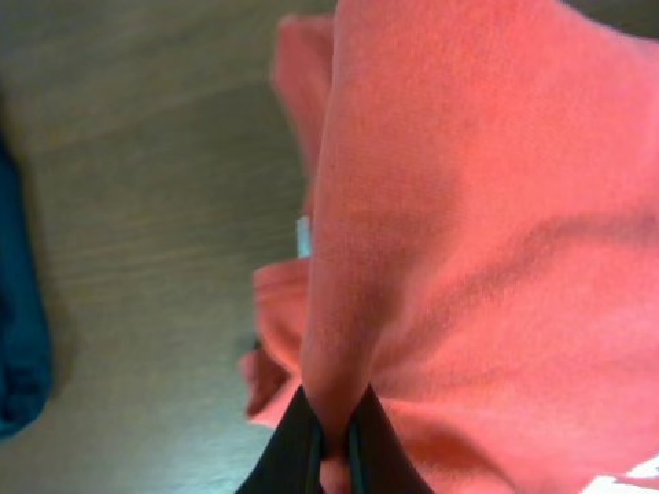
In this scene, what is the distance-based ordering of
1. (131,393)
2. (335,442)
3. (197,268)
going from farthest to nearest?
(131,393) → (197,268) → (335,442)

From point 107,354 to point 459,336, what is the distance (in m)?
0.266

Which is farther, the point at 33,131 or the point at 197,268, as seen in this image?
the point at 33,131

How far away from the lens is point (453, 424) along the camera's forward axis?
0.106 m

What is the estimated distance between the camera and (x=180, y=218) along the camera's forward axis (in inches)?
10.67

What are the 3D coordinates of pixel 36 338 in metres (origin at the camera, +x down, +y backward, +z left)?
(0.060, -0.297, 0.193)

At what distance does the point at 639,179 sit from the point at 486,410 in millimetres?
69

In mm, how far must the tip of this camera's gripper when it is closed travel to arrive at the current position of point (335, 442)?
18

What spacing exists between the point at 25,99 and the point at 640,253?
35.2 centimetres

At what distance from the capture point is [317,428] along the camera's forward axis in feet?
0.239

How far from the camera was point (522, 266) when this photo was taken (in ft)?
0.343

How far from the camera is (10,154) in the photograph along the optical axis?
0.305 metres

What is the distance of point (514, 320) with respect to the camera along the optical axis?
104 mm

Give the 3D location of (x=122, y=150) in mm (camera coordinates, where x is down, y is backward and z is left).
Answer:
(-60, -279, 128)

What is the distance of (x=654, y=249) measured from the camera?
0.108m

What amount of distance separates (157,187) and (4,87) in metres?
0.137

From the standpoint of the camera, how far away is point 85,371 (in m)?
0.301

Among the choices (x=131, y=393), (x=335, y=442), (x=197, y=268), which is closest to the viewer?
(x=335, y=442)

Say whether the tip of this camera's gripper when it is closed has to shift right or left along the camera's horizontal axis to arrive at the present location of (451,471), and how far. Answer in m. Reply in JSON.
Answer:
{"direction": "right", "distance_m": 0.029}

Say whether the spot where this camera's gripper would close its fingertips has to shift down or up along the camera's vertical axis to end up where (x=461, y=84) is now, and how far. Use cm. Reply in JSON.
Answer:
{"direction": "up", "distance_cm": 6.9}

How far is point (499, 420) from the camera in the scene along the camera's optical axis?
0.349ft

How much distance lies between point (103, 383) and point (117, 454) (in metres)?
0.049

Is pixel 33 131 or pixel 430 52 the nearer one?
pixel 430 52

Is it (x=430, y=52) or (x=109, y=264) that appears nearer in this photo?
(x=430, y=52)

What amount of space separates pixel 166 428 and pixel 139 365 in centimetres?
4.4

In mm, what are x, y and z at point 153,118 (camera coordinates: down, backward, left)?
(-78, -271, 107)

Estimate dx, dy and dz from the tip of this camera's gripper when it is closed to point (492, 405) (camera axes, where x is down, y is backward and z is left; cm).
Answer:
(0.4, -1.0, -3.7)
